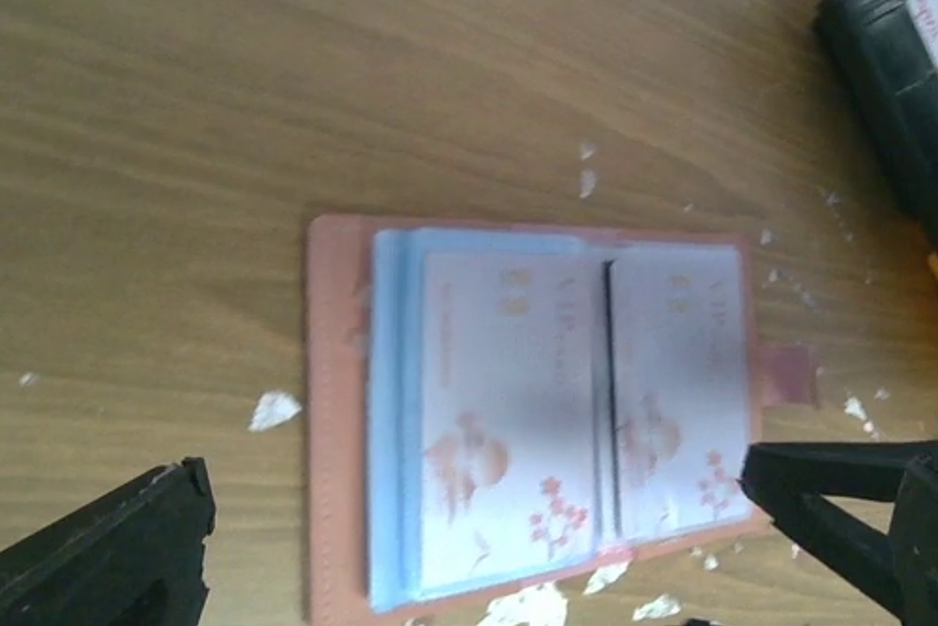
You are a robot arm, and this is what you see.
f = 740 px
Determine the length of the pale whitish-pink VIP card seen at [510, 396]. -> Around 0.087 metres.
